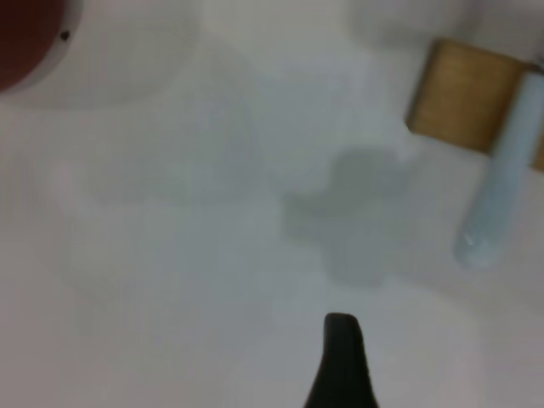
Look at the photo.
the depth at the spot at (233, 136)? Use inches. 8.8 inches
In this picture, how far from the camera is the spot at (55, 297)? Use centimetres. 25.9 centimetres
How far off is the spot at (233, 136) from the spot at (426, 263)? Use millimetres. 99 millimetres
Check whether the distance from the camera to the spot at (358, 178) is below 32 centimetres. Yes
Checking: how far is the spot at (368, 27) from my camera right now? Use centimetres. 20.5 centimetres
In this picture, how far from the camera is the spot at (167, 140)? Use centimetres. 23.0 centimetres
